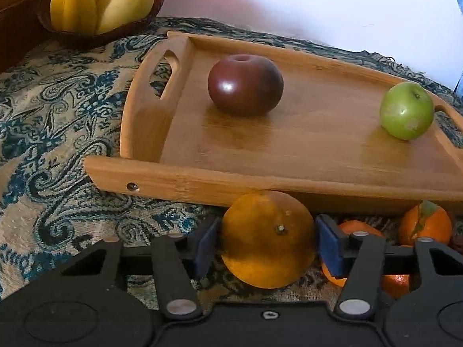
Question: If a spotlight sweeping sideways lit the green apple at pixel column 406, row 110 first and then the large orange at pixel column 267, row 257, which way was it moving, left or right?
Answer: left

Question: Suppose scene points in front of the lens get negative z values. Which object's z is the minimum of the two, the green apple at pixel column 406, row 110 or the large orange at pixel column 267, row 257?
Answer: the green apple

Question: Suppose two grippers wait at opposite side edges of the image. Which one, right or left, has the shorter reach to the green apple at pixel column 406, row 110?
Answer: right

